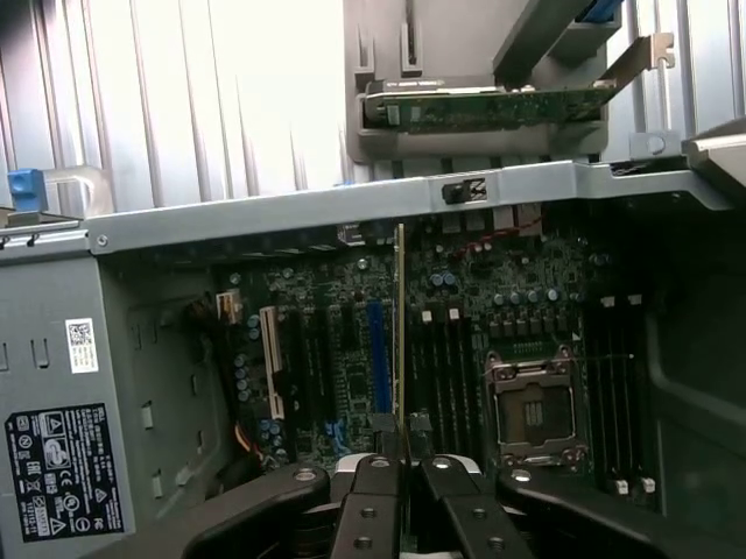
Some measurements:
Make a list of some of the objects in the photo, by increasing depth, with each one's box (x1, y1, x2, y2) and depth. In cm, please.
green expansion card: [364, 78, 618, 134], 29.9 cm
green computer motherboard: [217, 212, 643, 483], 36.0 cm

